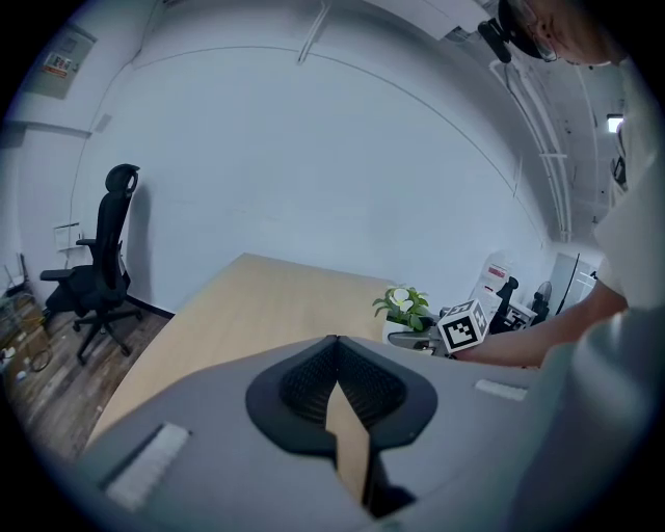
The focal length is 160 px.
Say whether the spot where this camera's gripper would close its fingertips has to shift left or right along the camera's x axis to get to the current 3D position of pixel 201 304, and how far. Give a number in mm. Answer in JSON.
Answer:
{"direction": "left", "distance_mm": 374}

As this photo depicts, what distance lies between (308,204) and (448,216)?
107.2 centimetres

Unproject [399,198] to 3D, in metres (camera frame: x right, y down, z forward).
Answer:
(0.433, -0.424, 0.930)

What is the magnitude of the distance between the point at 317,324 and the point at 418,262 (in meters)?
0.995

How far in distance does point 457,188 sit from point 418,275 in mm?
786

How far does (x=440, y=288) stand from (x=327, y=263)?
109.1 cm

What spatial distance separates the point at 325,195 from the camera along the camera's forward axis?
2.770 ft

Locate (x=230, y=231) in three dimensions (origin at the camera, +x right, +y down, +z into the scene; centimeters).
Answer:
(-58.6, -19.0, 79.8)

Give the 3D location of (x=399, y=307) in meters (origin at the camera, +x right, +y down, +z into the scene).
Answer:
(0.165, 0.106, 0.364)

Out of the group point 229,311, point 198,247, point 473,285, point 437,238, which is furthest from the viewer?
point 473,285

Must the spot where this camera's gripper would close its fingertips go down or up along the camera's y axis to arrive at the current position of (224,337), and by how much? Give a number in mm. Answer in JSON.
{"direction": "down", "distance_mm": 113}

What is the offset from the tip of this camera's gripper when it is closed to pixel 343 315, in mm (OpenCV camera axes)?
(30, 126, 424)

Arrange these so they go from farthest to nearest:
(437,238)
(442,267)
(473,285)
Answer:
(473,285)
(442,267)
(437,238)

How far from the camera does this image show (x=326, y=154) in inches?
30.15

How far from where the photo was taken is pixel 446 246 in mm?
1139

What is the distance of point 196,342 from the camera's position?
0.828 feet

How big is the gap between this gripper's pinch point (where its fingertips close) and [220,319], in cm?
38.6

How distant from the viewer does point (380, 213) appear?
93.8 cm

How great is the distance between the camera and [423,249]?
1097 mm

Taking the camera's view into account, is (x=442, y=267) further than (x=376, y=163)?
Yes

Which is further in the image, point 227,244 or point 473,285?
point 473,285

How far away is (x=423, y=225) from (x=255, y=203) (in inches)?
43.81

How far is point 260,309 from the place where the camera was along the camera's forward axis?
1.432 ft

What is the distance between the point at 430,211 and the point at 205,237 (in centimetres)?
149.9

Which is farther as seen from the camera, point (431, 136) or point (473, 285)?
point (473, 285)

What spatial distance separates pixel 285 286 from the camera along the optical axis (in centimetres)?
61.6

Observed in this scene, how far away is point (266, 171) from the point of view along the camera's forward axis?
73.7 cm
